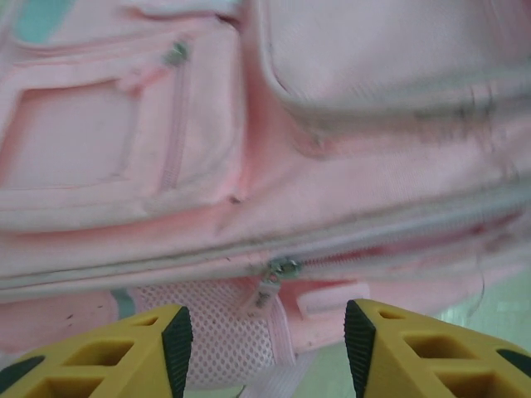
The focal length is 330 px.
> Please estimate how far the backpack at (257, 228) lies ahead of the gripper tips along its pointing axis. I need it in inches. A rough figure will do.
Estimated 2 in.
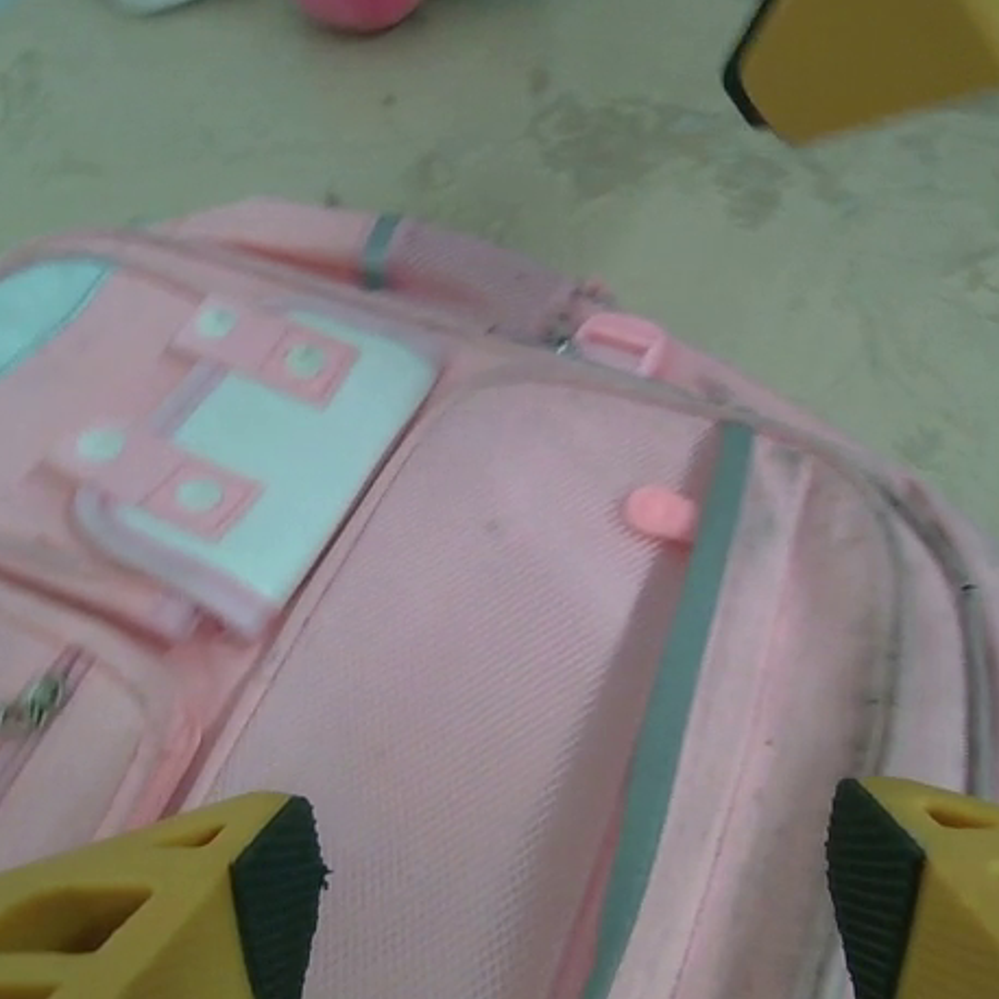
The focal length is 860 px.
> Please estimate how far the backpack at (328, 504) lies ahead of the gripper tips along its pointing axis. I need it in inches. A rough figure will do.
Estimated 6 in.
